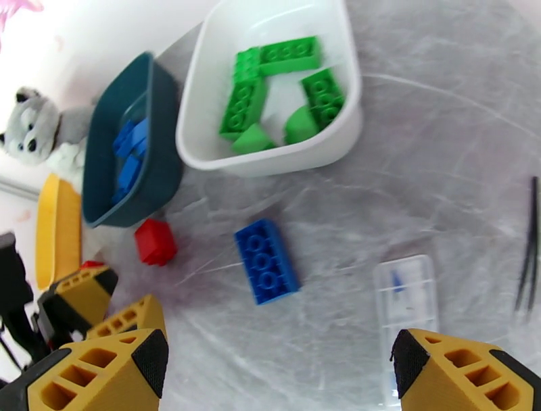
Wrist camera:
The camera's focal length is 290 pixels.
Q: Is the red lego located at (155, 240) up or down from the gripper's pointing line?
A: The gripper should go down.
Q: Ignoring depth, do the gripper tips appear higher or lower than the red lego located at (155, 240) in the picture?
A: In the picture, the gripper tips appear lower than the red lego located at (155, 240).
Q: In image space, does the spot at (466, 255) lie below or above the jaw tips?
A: The spot at (466, 255) appears above the jaw tips in the frame.
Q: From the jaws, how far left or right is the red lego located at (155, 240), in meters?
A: 0.128m left, more or less.
